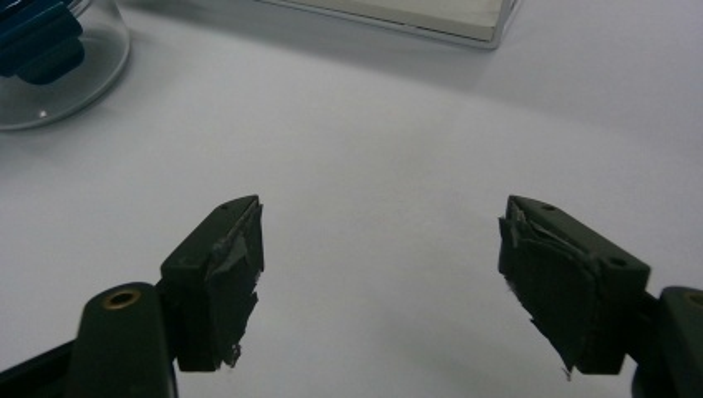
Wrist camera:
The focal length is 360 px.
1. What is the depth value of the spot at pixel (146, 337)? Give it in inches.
2.2 in.
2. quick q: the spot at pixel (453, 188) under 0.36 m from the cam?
Yes.
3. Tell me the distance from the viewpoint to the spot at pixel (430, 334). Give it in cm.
14.6 cm.
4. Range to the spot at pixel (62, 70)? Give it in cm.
25.6 cm.
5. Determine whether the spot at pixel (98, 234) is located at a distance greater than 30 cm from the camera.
No.
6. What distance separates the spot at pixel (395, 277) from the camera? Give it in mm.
161 mm.
